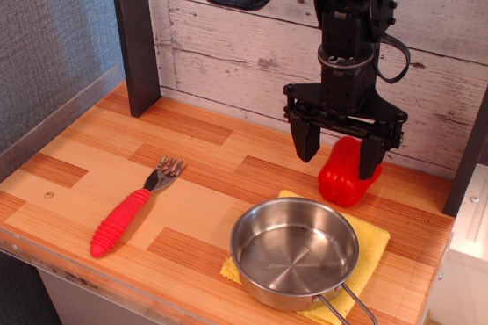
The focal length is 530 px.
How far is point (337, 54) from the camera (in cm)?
38.2
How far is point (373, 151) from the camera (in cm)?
42.2
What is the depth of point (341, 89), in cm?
40.1
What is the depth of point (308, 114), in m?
0.45
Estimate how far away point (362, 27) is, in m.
0.36
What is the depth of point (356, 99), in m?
0.40
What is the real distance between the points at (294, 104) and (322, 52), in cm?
6.6
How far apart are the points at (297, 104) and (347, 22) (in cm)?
9.5
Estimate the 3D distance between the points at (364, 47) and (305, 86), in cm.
7.3
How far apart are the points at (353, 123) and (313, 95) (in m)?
0.04
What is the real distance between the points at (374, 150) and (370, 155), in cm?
0.6
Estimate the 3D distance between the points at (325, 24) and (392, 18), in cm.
5.3
